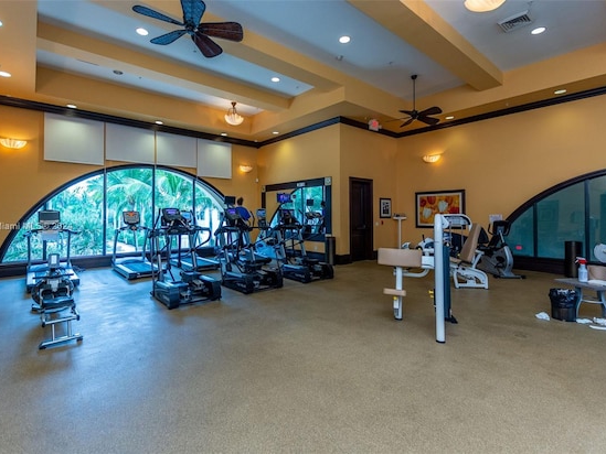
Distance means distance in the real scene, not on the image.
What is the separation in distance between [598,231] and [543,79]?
3533 mm

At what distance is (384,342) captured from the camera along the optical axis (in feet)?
11.4

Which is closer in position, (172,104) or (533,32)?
(533,32)

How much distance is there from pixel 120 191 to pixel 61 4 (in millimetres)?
4902

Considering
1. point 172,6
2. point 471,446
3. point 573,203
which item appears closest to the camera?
point 471,446

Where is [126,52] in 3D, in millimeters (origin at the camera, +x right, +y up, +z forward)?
(-3489, 3446, 6008)

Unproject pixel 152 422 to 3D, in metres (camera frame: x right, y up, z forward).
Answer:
(-1.00, -1.30, 2.04)

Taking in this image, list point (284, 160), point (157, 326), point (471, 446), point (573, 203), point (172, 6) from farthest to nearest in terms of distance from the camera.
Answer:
point (284, 160) > point (573, 203) > point (172, 6) > point (157, 326) > point (471, 446)

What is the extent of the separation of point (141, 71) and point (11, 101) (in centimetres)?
337

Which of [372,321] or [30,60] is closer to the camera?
[372,321]

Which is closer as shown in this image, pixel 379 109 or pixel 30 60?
pixel 30 60

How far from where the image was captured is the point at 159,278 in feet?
17.7

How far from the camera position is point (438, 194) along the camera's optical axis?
966 centimetres

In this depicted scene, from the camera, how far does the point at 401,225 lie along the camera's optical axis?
34.4ft

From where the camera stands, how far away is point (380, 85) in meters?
8.37

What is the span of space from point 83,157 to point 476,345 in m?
9.23

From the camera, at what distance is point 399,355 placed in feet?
10.3

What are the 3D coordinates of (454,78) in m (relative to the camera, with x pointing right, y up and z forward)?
(3.70, 3.66, 8.00)

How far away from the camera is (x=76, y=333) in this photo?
3558mm

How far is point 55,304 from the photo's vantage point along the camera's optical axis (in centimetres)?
366

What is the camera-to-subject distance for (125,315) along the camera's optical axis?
4226mm

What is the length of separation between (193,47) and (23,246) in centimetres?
619

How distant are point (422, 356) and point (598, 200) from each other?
693 cm
